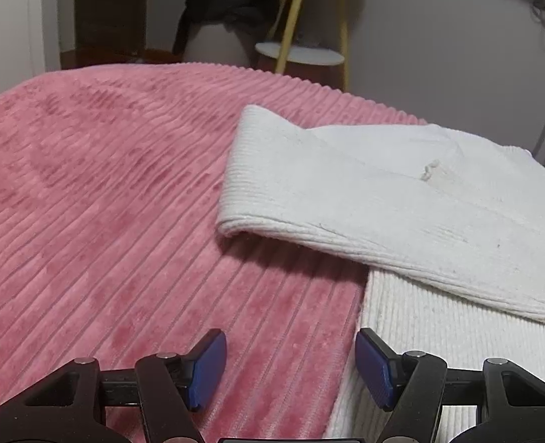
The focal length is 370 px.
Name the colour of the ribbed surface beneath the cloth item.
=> The ribbed surface is pink.
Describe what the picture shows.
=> A gripper with two blue-tipped fingers is near a partly folded white garment lying on a pink ribbed surface, with a stool-like object in the background.
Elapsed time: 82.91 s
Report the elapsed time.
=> The elapsed time is 82.91 s.
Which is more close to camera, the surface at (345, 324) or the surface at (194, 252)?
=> surface at (345, 324)
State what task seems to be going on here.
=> Folding a garment
